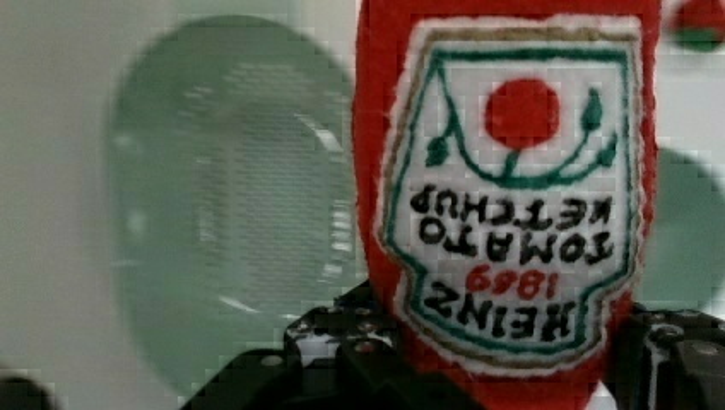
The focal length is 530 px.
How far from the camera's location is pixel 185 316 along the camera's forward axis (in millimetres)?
356

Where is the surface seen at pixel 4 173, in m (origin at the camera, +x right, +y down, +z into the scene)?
(-0.245, -0.017, 0.353)

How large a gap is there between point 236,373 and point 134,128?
11.56 inches

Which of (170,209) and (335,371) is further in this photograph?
(170,209)

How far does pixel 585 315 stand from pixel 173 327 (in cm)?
30.3

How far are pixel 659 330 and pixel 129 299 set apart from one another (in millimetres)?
330

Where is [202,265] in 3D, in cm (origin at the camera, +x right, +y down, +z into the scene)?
(-11.4, 4.5, 35.8)

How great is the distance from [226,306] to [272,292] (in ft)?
0.10

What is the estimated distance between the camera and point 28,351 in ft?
1.17

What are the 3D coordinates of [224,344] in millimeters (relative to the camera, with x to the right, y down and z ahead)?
(-98, 98, 357)

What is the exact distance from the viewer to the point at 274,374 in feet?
0.32

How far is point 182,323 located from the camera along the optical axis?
35.6 cm

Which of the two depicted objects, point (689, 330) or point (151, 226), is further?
point (151, 226)

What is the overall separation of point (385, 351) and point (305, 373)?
0.02m

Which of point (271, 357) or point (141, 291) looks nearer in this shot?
point (271, 357)

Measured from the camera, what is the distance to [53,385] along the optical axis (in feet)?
1.17

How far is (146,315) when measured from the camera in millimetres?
357

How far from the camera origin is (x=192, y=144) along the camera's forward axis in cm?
35.4

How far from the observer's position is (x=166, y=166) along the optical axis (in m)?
0.35

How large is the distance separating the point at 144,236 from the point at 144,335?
0.220ft

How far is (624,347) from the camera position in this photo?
12.8cm
